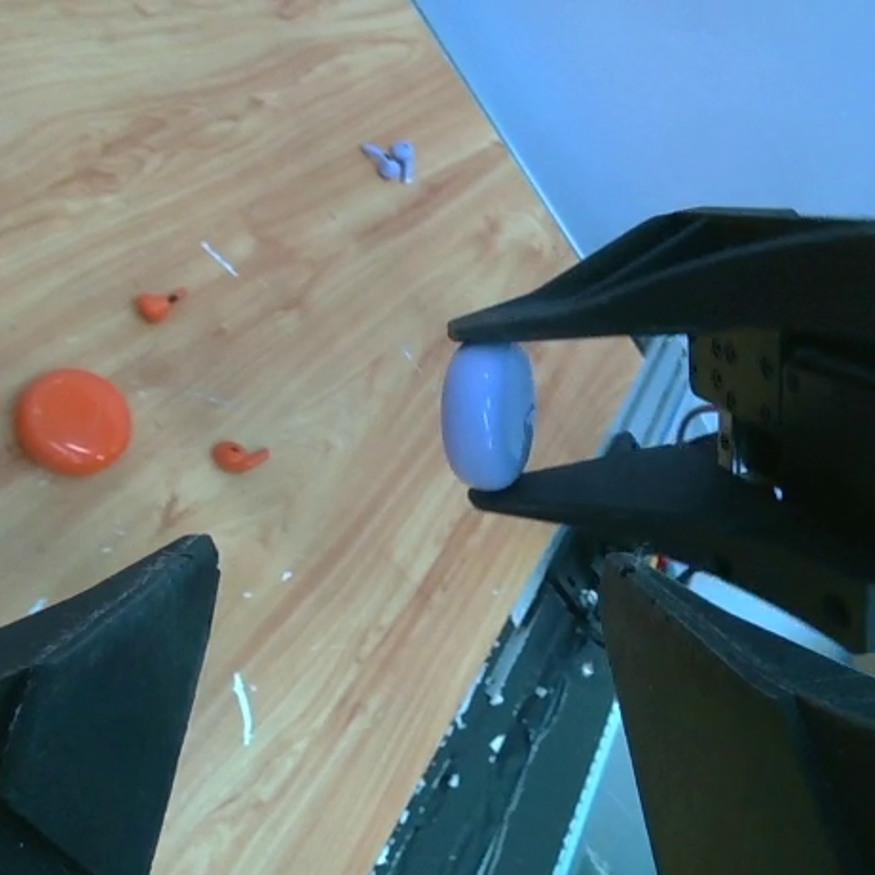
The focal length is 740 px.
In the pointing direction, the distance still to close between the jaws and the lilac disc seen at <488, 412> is 0.07 m.
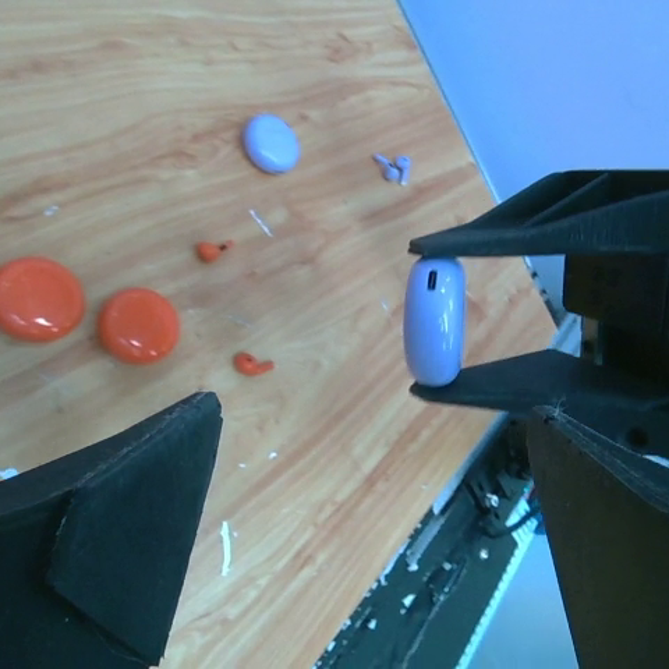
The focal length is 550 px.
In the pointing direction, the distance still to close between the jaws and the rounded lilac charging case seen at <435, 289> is 0.05 m.
